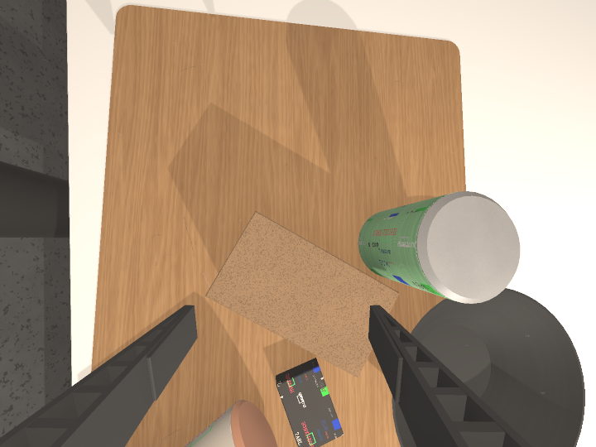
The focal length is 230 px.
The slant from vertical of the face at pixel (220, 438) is 28 deg.
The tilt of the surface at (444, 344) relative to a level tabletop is 0 deg.
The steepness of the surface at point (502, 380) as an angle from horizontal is 40 deg.
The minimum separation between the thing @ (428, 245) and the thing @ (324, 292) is 0.009 m.
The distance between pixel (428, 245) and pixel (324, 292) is 0.084 m.
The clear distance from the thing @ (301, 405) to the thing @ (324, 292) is 0.021 m.
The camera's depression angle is 82 deg.
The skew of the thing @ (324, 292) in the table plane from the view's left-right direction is 29 deg.
